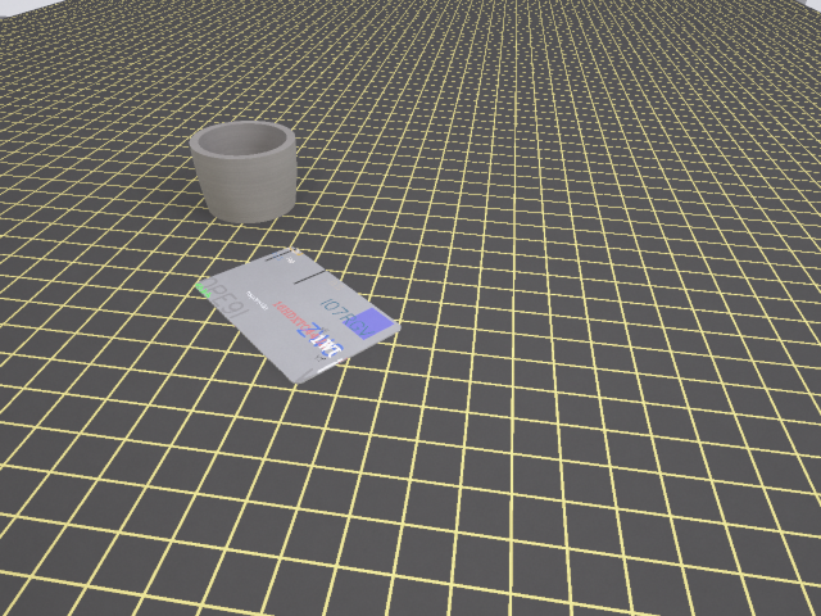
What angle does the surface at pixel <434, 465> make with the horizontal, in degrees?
0

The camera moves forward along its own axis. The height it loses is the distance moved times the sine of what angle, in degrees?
37

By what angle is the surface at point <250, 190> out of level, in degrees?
85

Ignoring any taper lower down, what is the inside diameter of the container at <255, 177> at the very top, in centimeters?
4.6

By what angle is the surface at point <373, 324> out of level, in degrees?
0

